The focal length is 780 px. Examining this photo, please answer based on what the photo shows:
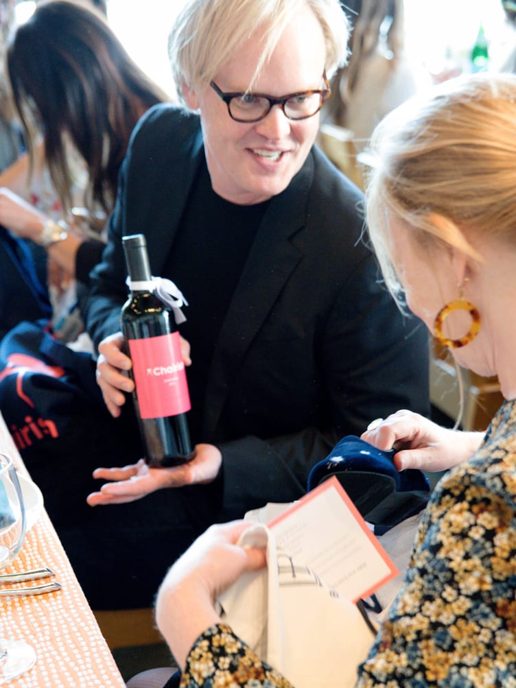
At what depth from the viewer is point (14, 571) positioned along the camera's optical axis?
91 cm

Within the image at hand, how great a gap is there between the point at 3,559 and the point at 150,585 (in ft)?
2.10

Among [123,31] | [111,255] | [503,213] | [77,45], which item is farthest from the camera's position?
[123,31]

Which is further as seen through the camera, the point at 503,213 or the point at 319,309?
the point at 319,309

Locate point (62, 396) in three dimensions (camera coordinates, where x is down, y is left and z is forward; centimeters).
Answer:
(11, 41, 163)

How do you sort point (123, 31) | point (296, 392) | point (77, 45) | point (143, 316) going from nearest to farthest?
point (143, 316) → point (296, 392) → point (77, 45) → point (123, 31)

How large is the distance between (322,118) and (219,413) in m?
1.73

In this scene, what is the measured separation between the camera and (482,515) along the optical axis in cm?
71

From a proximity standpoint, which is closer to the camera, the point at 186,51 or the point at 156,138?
the point at 186,51

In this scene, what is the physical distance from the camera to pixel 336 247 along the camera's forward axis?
53.9 inches

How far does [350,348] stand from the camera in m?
1.38

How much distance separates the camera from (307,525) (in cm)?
90

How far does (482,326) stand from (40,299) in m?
1.71

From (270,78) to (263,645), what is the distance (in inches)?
34.6

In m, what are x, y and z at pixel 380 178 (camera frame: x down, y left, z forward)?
(-0.19, -0.14, 0.87)

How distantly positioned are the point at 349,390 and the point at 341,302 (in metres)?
0.16

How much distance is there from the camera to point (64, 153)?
7.71 feet

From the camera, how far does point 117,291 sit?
176cm

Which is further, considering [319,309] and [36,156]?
[36,156]

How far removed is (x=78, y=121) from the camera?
2256mm

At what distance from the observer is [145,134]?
169 cm

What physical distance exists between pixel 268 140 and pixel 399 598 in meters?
0.84

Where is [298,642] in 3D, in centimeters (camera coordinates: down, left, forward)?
(31, -4, 82)
